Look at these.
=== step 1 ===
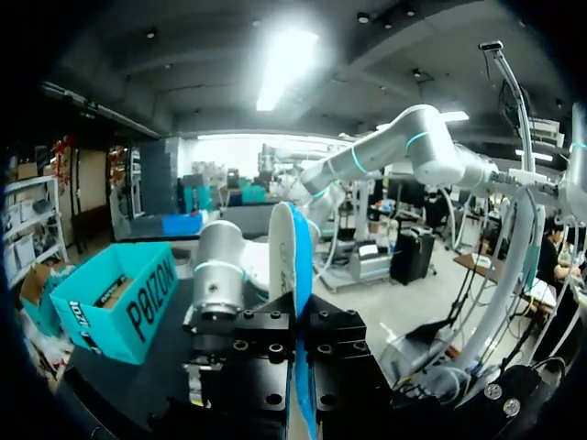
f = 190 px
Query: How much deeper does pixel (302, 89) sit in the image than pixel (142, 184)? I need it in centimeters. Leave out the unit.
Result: 166
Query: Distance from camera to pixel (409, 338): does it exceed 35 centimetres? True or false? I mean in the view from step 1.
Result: True.
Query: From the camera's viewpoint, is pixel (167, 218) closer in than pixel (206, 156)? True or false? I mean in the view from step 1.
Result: True.
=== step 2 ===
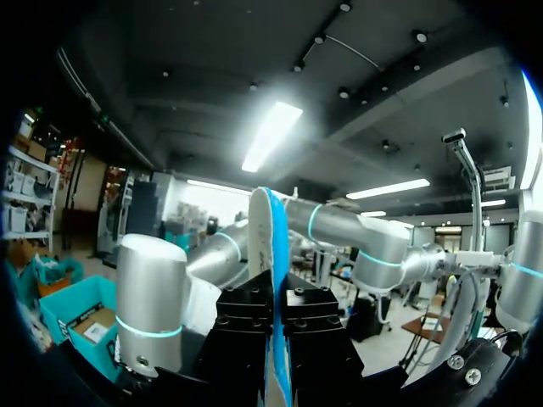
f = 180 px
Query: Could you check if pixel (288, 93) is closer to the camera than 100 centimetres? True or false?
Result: False.
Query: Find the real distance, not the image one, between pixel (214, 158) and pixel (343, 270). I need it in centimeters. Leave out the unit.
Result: 396
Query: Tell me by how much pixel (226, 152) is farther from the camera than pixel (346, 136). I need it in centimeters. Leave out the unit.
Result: 169
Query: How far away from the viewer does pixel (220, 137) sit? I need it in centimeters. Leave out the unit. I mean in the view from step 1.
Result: 441
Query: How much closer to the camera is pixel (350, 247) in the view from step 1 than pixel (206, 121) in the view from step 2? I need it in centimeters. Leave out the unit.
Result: 87
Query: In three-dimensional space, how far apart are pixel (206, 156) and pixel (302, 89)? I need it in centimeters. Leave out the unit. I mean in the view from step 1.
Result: 298
